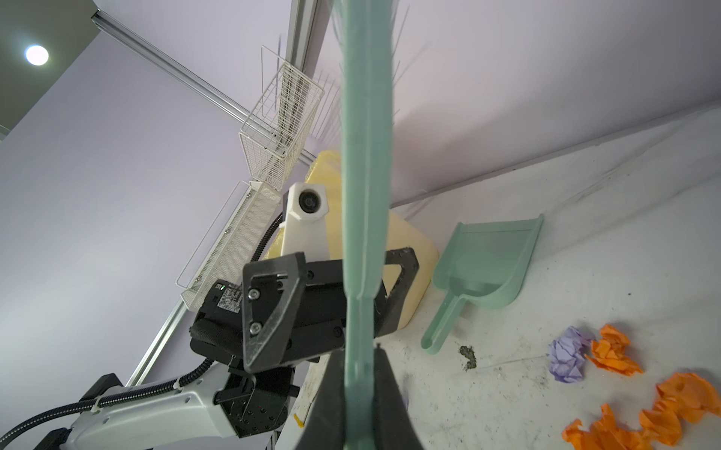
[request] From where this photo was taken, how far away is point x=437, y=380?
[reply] In this image, the depth of point x=437, y=380 is roughly 33.9 cm.
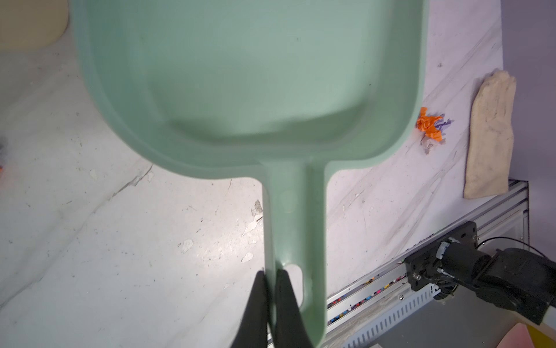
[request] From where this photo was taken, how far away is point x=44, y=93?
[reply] In this image, the depth of point x=44, y=93 is roughly 19.9 cm.
